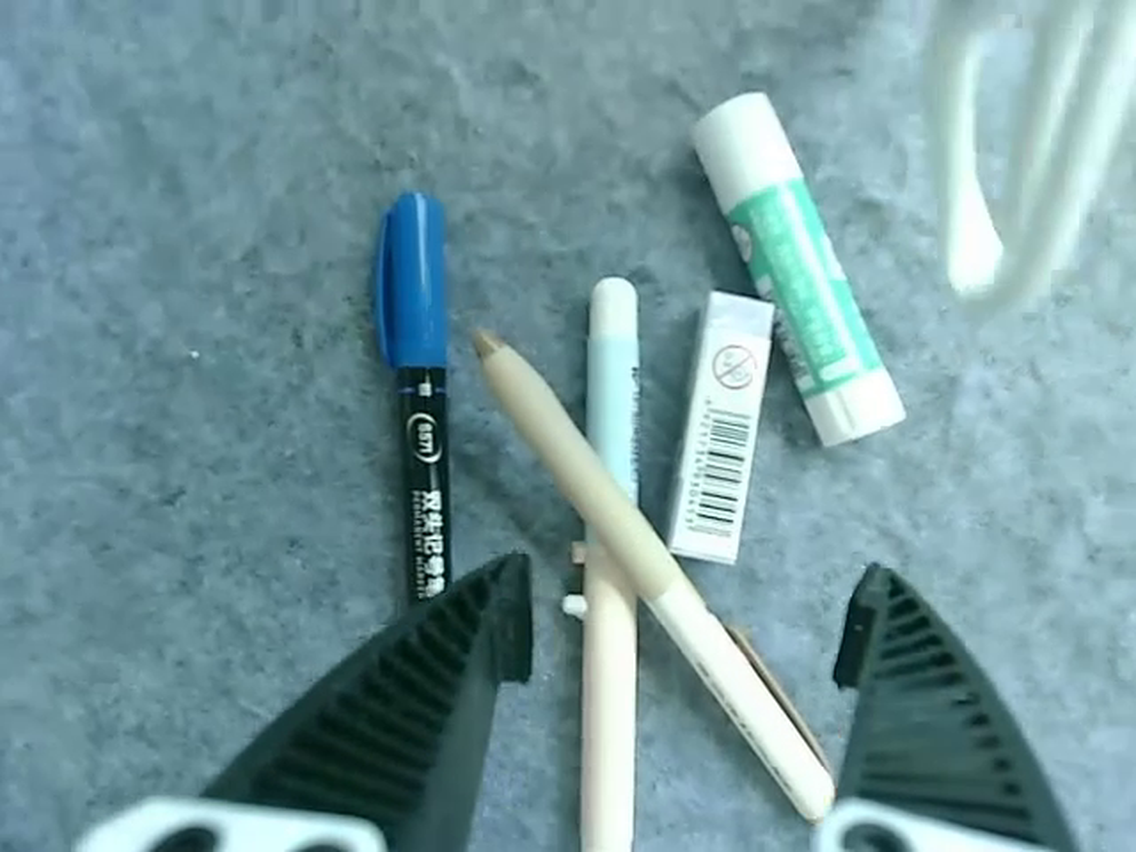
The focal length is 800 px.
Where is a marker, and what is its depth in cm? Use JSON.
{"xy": [526, 398], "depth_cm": 16.6}
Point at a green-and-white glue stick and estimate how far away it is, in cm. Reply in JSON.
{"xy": [845, 386], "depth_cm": 17.9}
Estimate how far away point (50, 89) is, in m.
0.188
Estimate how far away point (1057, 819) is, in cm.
7.8
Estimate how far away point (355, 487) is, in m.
0.186
